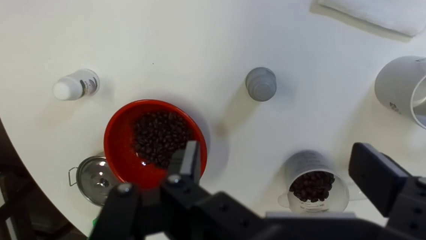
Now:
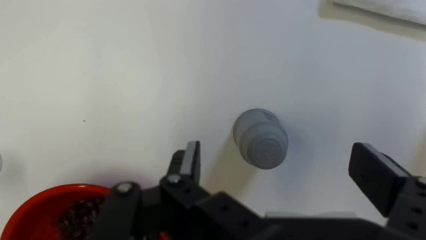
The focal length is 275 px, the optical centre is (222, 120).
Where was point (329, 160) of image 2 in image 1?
[304, 105]
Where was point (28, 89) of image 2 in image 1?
[120, 39]
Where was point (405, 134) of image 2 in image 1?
[354, 93]
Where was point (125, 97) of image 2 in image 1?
[181, 51]
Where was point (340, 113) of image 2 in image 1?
[315, 75]
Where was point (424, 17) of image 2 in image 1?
[375, 19]
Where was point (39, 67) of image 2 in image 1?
[128, 26]
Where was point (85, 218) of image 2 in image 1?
[150, 123]
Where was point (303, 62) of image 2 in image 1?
[296, 40]
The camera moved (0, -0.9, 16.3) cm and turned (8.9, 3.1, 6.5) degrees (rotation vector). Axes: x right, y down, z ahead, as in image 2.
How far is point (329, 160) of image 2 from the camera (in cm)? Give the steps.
In image 1: (304, 105)
Lens distortion: small
Corrected for the turn = (304, 105) rotated by (-8.9, -3.1, -6.5) degrees = (288, 139)
Parallax in x = 288 − 329 = -41 px
Pixels from centre = 288 − 222 = 66 px
Depth = (focal length × move right − pixels from centre × move ahead) / parallax = (275 × 0 − 66 × 16.3) / (-41) = (0 − 1075.8) / (-41) = -1075.8 / (-41) = 26.2 cm
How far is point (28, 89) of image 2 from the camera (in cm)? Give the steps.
In image 1: (120, 39)
Lens distortion: small
Corrected for the turn = (120, 39) rotated by (-8.9, -3.1, -6.5) degrees = (100, 95)
Parallax in x = 100 − 28 = 72 px
Pixels from centre = 100 − 222 = -122 px
Depth = (focal length × move right − pixels from centre × move ahead) / parallax = (275 × 0 − (-122) × 16.3) / 72 = (0 − (-1988.6)) / 72 = 1988.6 / 72 = 27.6 cm
